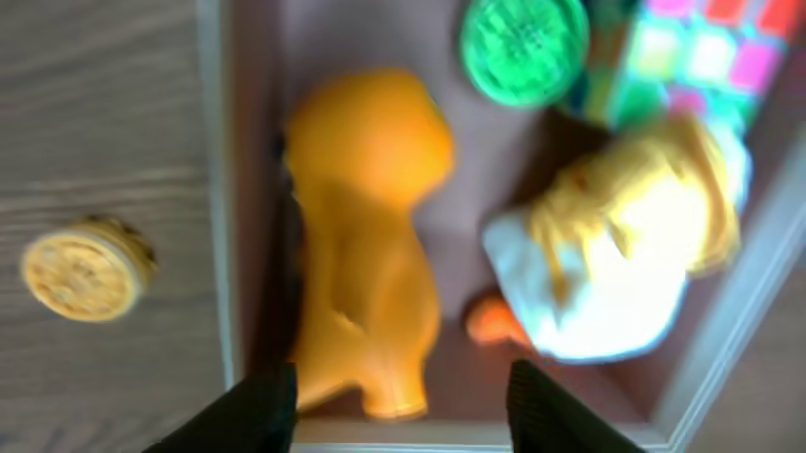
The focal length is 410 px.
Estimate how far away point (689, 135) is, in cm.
12.2
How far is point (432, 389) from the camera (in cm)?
20.1
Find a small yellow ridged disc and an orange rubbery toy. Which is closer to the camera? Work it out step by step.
Small yellow ridged disc: at (88, 263), depth: about 19.8 cm
Orange rubbery toy: at (370, 142), depth: about 14.5 cm
Compare the depths: 14.5 < 19.8
Answer: orange rubbery toy
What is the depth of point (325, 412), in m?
0.17
